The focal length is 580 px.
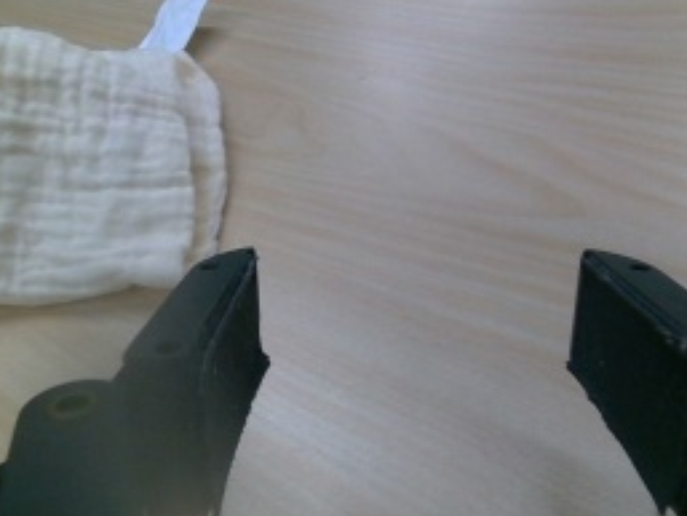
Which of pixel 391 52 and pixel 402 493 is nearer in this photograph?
pixel 402 493

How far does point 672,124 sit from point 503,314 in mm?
94

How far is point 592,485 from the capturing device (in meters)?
0.126

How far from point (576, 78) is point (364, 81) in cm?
8.4

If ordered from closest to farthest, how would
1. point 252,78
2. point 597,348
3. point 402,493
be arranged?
point 597,348
point 402,493
point 252,78

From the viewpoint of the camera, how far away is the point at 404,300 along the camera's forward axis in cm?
16.8

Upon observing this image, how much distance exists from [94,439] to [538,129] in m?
0.180

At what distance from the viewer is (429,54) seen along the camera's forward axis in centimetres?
24.4

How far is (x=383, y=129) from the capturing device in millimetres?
219

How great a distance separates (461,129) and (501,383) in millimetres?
102

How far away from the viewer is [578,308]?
0.324ft

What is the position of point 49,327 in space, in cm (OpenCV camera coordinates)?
(-9.4, 2.2, 19.0)

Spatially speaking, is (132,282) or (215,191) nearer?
(132,282)

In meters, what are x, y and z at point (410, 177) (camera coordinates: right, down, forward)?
(0.023, -0.028, 0.200)

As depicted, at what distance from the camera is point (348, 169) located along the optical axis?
20.9 centimetres

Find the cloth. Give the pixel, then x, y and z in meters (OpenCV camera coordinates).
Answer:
(1,180), at (-0.114, -0.026, 0.197)

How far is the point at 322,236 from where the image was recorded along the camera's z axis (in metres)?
0.191

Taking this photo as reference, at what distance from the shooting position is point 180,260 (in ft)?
0.634
